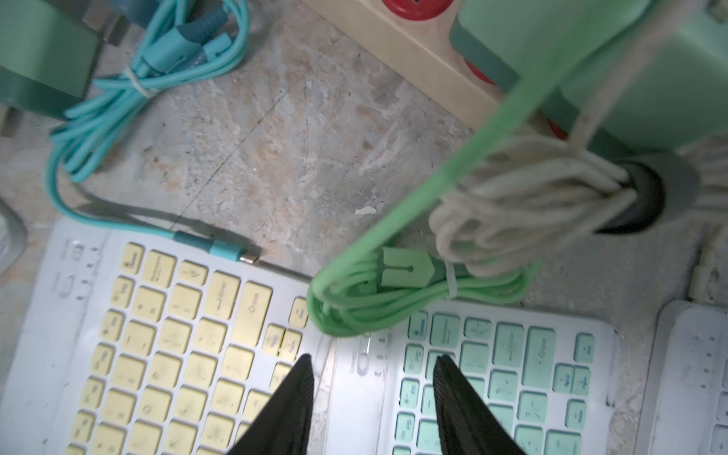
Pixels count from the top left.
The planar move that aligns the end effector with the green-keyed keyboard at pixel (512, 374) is 7.4 cm to the right and 3.8 cm down.
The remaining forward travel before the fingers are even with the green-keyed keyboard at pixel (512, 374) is 2.5 cm.
